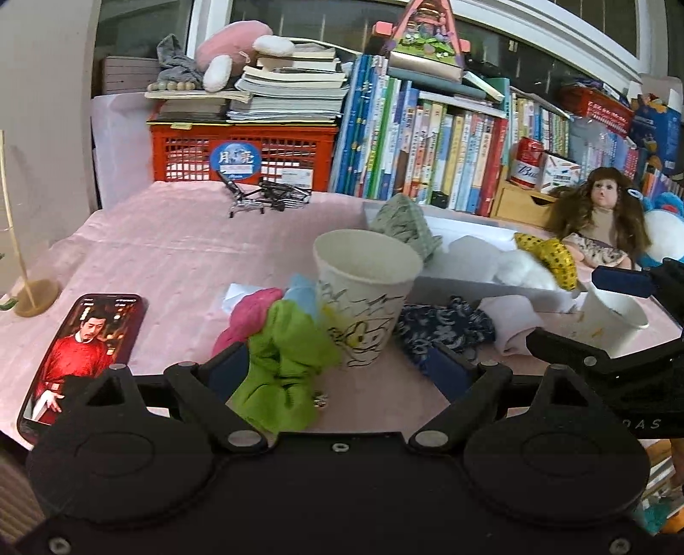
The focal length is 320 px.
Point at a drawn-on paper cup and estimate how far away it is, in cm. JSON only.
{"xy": [364, 295], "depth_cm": 19.6}
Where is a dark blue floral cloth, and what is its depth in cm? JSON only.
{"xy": [440, 331], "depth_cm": 24.9}
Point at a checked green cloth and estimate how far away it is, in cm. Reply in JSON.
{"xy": [404, 226], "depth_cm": 36.7}
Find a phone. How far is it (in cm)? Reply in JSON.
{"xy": [84, 346], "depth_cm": 19.0}
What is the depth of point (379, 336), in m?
0.223
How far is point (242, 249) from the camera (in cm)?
38.3
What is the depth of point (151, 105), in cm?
50.2
